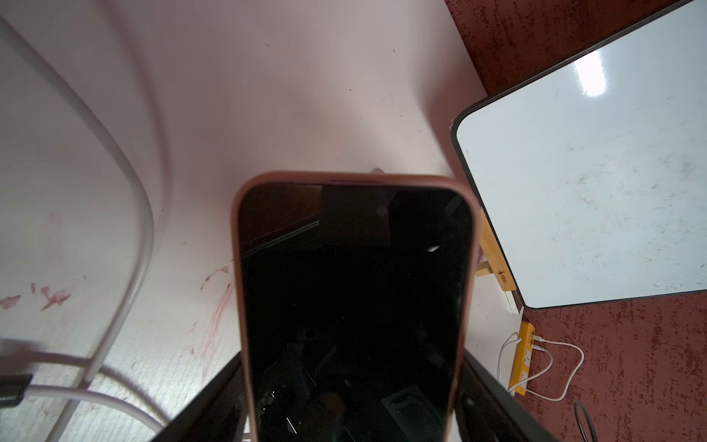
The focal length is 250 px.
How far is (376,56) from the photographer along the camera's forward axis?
0.255m

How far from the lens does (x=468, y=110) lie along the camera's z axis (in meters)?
0.239

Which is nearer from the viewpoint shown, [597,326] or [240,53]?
[240,53]

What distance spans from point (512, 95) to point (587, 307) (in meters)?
0.664

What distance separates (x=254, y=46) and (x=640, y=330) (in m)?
0.863

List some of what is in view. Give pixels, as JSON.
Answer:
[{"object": "phone", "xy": [356, 287]}]

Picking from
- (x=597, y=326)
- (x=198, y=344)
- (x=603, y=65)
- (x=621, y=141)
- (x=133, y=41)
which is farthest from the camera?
(x=597, y=326)

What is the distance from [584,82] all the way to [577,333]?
65.0 centimetres

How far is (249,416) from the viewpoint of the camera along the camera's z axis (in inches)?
3.35

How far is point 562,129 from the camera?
23.7 centimetres

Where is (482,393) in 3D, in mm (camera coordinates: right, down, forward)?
(38, 47, 71)

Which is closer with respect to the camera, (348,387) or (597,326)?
(348,387)

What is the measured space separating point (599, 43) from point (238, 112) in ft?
0.903

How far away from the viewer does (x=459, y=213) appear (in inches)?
2.89

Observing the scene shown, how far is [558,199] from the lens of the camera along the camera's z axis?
29.1 centimetres

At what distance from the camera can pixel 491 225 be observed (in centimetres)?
33.6

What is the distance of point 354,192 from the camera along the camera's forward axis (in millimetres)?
72

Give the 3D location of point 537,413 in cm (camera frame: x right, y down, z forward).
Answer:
(45.1, 43.9, 59.6)
